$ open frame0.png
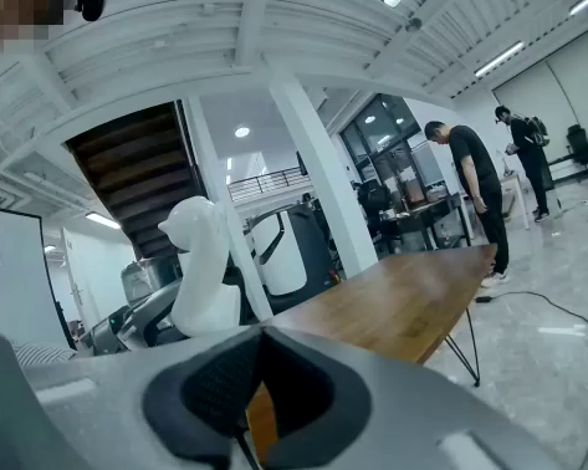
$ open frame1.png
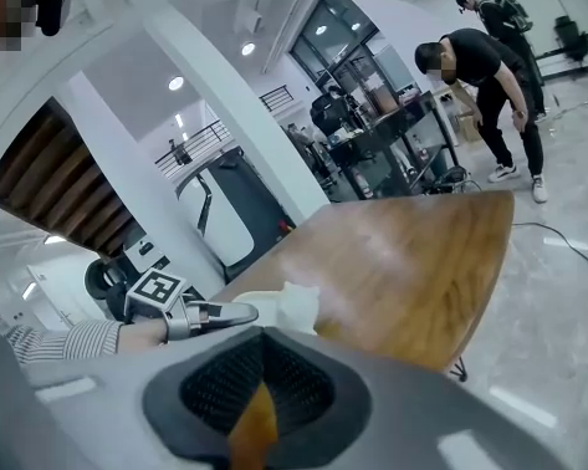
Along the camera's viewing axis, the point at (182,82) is 3.92 m out.
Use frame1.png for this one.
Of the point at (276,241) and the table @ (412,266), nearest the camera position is the table @ (412,266).
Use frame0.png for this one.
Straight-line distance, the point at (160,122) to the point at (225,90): 0.78 m.
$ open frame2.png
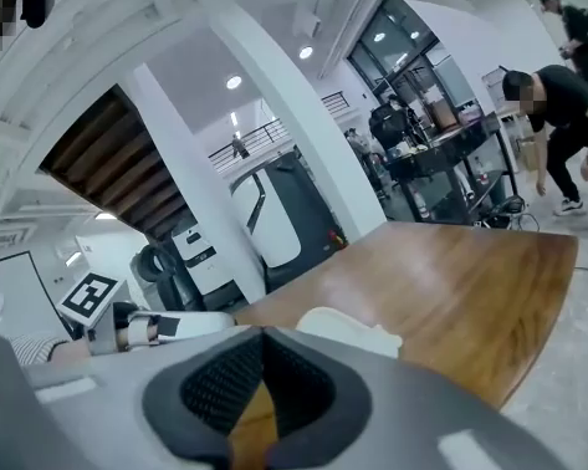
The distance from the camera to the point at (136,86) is 0.92 m.
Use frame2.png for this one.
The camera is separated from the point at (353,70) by 5.51 m.
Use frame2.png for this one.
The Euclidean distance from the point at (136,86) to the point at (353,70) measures 7.53 m.
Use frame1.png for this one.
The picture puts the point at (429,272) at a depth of 0.23 m.
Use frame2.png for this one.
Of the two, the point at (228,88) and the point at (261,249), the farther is the point at (228,88).
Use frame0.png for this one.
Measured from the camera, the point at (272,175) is 7.11 m away.
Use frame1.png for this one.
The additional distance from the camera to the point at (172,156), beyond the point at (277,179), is 3.75 m.
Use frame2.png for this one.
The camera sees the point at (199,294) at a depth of 1.82 m.
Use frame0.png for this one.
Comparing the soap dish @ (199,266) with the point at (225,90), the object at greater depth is the point at (225,90).
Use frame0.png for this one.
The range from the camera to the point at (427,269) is 0.70 m.
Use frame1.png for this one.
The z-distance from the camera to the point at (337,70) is 4.93 m.
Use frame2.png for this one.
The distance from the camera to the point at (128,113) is 1.27 m.
